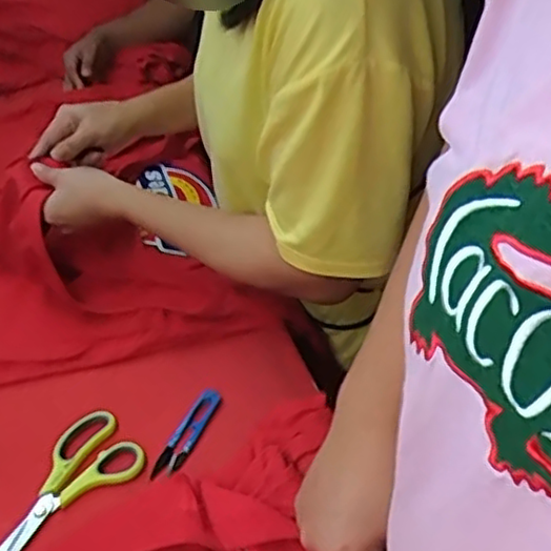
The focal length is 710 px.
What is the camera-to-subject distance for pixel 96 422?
67.0 cm

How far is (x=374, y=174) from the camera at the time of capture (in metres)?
0.559

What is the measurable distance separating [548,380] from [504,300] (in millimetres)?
30

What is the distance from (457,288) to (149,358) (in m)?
0.507

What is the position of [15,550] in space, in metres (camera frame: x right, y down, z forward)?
(-0.215, 0.227, 0.579)

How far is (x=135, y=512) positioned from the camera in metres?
0.555

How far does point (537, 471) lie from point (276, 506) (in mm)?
346

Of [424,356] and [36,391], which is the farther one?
[36,391]

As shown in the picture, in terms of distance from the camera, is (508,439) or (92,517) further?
(92,517)

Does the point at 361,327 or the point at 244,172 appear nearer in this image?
the point at 244,172

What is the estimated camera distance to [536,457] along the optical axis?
0.232 metres

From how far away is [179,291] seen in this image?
77.4 cm

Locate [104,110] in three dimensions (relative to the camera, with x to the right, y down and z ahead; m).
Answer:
(-0.193, -0.185, 0.803)

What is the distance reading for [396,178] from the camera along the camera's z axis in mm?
571

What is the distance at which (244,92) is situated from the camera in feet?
2.053

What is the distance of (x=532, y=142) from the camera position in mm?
240

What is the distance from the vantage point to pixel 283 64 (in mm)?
536

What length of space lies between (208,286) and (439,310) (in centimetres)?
51.8

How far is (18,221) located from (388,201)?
395 mm

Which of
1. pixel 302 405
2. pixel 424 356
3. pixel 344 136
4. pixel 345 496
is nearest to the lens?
pixel 424 356

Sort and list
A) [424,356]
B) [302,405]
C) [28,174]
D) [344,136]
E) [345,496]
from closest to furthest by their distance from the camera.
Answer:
[424,356] < [345,496] < [344,136] < [302,405] < [28,174]

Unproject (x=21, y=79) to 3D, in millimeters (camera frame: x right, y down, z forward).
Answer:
(-425, -328, 1193)

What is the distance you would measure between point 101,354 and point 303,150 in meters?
0.319
